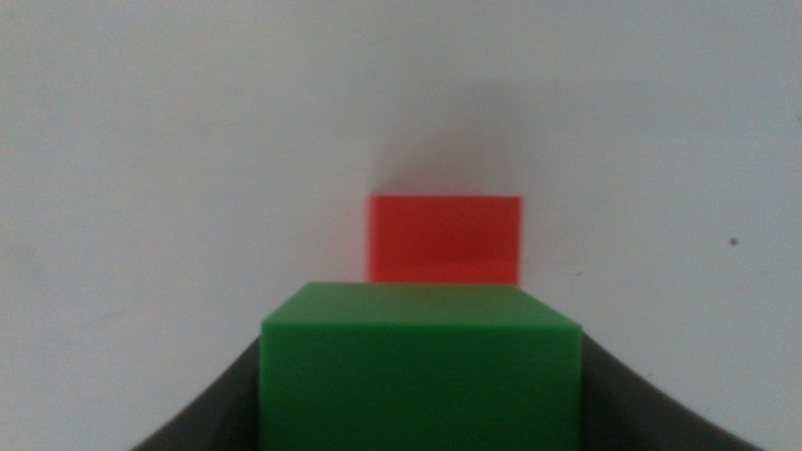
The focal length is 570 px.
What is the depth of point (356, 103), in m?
0.23
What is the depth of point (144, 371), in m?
0.22
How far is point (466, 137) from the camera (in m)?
0.23
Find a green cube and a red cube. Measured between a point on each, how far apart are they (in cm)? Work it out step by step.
Green cube: at (421, 367), depth ≈ 9.8 cm
Red cube: at (446, 238), depth ≈ 19.3 cm
Gap across the image ≈ 2.4 cm
Depth gap = 19.3 − 9.8 = 9.5 cm
Straight-line distance = √(gap across the image² + depth gap²) = √(2.4² + 9.5²) = 9.8 cm
